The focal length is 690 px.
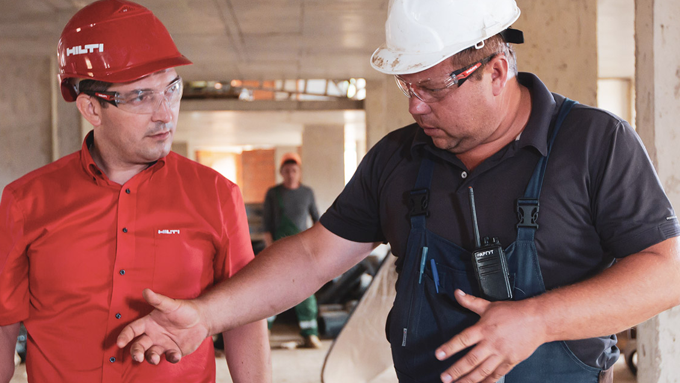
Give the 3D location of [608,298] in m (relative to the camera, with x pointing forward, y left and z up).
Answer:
(1.45, -0.55, -0.22)

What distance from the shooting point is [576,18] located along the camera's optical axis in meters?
5.46

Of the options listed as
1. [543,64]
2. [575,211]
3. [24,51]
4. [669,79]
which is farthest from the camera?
[24,51]

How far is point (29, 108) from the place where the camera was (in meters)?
11.1

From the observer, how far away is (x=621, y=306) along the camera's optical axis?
1.45 meters

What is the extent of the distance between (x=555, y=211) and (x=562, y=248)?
0.09 m

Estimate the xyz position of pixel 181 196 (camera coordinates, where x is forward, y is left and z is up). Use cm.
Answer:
(193, 45, -1)

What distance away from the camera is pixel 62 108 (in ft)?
37.3

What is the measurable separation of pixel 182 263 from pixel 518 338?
93cm

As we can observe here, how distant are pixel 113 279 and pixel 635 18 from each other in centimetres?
252

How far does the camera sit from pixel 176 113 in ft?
6.49

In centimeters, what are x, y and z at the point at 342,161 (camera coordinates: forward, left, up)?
(2317, -8, 102)

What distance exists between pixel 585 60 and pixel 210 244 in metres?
4.33

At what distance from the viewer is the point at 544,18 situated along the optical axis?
5.42 meters

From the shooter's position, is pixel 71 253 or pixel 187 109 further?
pixel 187 109

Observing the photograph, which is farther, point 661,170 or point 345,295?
point 345,295

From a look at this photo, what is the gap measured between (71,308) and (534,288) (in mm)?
1173

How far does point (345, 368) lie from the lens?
638 centimetres

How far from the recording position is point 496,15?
170cm

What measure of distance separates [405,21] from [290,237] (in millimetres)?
712

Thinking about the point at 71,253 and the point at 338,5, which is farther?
the point at 338,5

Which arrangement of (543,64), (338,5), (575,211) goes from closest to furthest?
1. (575,211)
2. (543,64)
3. (338,5)

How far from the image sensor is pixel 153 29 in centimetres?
194
